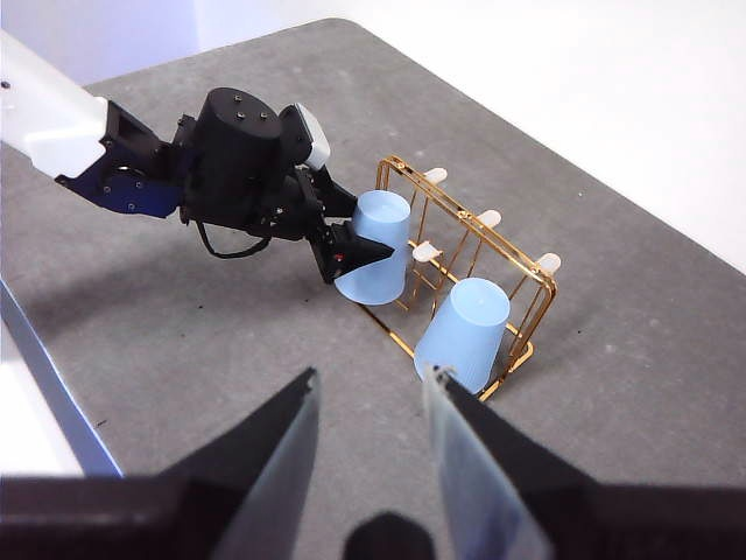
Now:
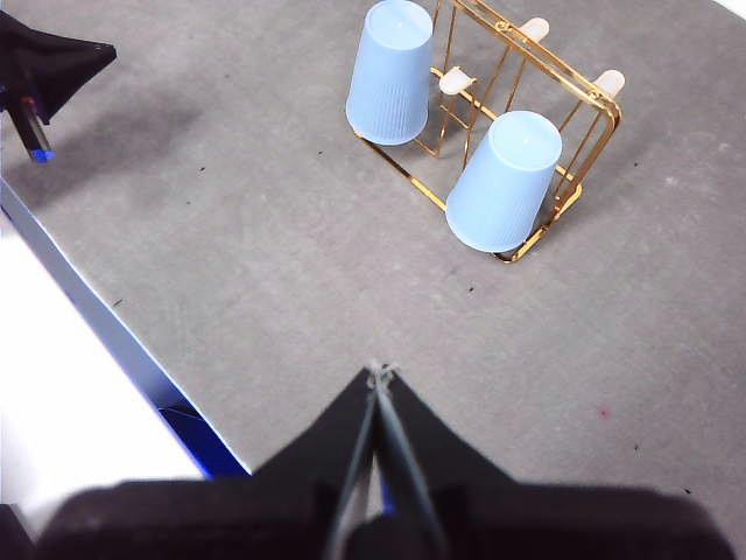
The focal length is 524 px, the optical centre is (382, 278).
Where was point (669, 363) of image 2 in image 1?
hidden
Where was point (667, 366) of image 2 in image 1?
hidden
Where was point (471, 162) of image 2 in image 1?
[436, 316]
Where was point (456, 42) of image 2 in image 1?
[428, 222]
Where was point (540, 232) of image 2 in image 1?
[497, 384]
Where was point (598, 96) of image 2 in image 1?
[538, 271]
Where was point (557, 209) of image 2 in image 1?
[511, 364]
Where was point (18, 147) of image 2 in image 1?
[37, 276]
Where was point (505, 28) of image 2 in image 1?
[465, 216]
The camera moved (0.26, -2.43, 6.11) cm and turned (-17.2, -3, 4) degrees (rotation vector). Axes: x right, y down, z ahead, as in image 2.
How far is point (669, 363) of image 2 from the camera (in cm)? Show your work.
In image 1: hidden, so can't triangulate
Estimated depth ≈ 48.7 cm
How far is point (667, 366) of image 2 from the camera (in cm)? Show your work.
In image 1: hidden, so can't triangulate
Estimated depth ≈ 48.6 cm
